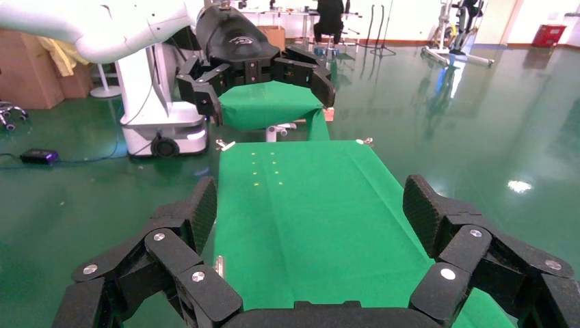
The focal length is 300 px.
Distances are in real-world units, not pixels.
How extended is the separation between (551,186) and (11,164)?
139.72 inches

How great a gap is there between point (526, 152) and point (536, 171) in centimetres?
28.6

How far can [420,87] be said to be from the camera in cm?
347.5

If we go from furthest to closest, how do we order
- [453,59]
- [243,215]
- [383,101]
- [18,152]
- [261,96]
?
[453,59] → [383,101] → [18,152] → [261,96] → [243,215]

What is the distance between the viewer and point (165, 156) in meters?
1.987

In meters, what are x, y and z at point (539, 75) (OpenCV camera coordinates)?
(3.228, -1.201, 3.854)

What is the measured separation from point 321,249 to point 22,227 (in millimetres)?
1622

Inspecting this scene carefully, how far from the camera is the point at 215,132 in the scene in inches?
89.04

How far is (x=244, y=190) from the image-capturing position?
34.65 inches

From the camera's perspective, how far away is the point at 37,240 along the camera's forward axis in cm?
140.3

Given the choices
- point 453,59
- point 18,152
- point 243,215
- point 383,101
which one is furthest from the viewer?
point 453,59

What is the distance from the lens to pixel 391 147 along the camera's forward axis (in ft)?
7.742

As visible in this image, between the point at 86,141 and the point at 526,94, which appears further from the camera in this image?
the point at 526,94

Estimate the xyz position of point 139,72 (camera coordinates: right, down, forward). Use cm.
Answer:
(-91.0, -56.7, 177.3)

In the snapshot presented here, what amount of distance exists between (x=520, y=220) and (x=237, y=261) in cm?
172.1

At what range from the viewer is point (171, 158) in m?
2.007

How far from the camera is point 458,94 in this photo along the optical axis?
3276 mm

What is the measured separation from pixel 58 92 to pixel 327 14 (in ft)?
11.244

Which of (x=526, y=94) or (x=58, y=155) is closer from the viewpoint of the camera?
(x=58, y=155)

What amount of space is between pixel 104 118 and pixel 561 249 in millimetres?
3267

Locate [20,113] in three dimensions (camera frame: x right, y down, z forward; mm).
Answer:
(-2423, -478, 2634)

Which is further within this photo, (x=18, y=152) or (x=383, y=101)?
(x=383, y=101)

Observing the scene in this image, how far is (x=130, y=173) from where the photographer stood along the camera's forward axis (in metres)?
1.866
